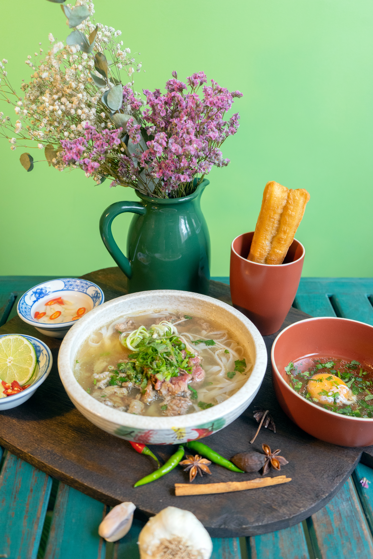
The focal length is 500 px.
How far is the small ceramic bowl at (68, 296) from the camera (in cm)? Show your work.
Edge pixels: (38, 331), (92, 282)
Real span ≈ 8.8 cm
Span in pixels = √((92 − 38)² + (331 − 282)²) = 73 px
Distance = focal length × real span ÷ span in pixels = 500 × 8.8 ÷ 73 = 60.3 cm
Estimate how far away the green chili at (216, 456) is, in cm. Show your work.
Edge pixels: (189, 441), (242, 472)
Real span ≈ 5.5 cm
Span in pixels = √((242 − 189)² + (472 − 441)²) = 61 px
Distance = focal length × real span ÷ span in pixels = 500 × 5.5 ÷ 61 = 45.1 cm
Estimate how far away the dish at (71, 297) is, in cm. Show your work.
Edge pixels: (37, 329), (91, 282)
Real span ≈ 8.8 cm
Span in pixels = √((91 − 37)² + (329 − 282)²) = 72 px
Distance = focal length × real span ÷ span in pixels = 500 × 8.8 ÷ 72 = 61.1 cm
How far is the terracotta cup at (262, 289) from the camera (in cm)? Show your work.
Edge pixels: (252, 231), (253, 323)
Real span ≈ 10.8 cm
Span in pixels = √((253 − 252)² + (323 − 231)²) = 92 px
Distance = focal length × real span ÷ span in pixels = 500 × 10.8 ÷ 92 = 58.7 cm
